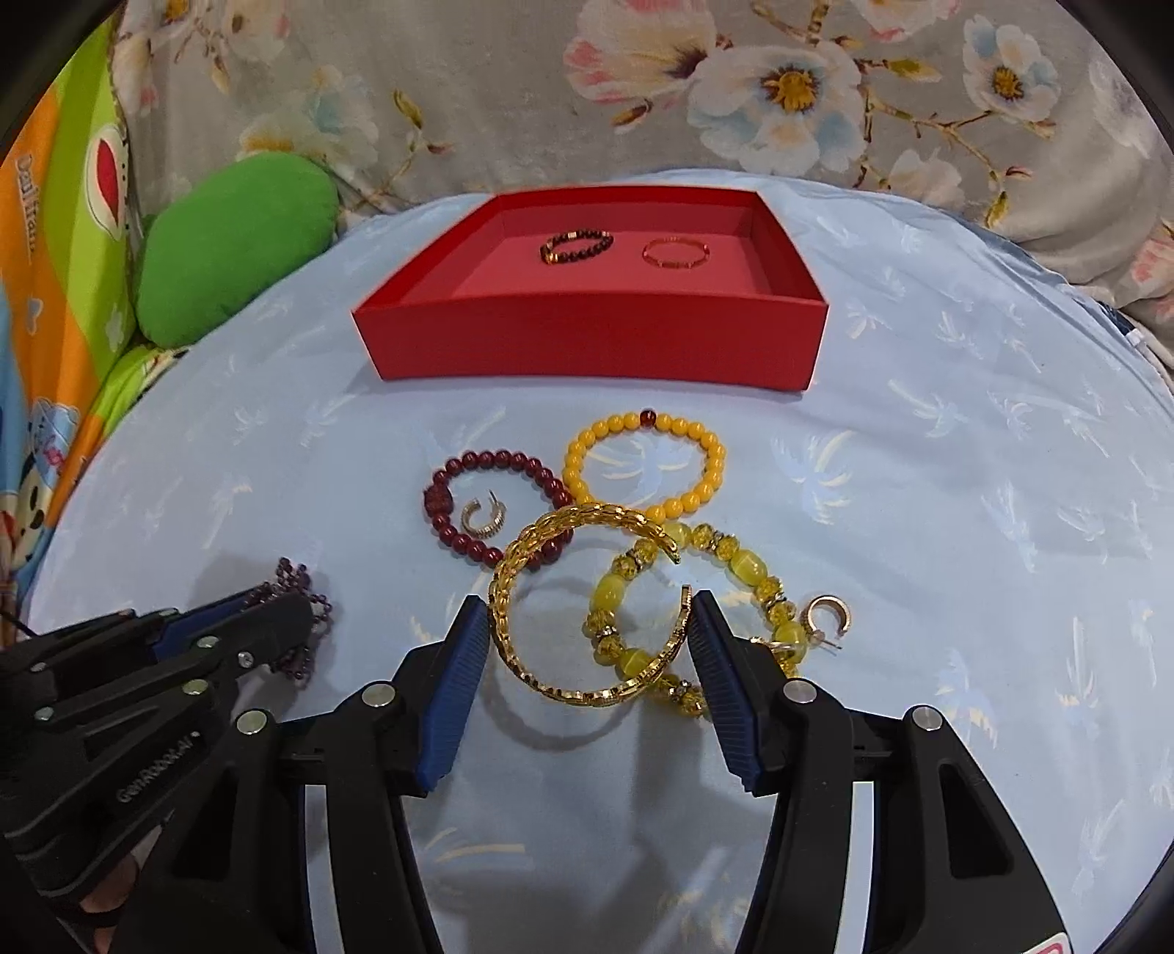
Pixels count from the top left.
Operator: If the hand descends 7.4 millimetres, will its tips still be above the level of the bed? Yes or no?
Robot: Yes.
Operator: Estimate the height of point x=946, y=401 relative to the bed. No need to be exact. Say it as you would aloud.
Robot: Zero millimetres.
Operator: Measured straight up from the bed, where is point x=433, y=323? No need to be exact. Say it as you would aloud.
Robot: Thirty-eight millimetres.
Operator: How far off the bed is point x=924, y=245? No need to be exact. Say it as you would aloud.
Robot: Sixteen millimetres.
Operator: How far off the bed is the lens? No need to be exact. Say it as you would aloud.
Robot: One hundred forty-three millimetres.
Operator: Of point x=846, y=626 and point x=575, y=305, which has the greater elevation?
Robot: Point x=575, y=305.
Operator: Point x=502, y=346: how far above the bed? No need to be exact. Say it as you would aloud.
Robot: Twenty-one millimetres.
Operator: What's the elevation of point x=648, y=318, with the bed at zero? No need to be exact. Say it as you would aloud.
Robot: Thirty-eight millimetres.
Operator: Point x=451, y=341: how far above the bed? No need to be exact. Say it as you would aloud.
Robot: Twenty-six millimetres.
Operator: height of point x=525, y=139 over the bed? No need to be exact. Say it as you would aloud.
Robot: Seventy-three millimetres.
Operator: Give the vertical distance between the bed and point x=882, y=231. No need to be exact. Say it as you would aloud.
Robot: Fifteen millimetres.
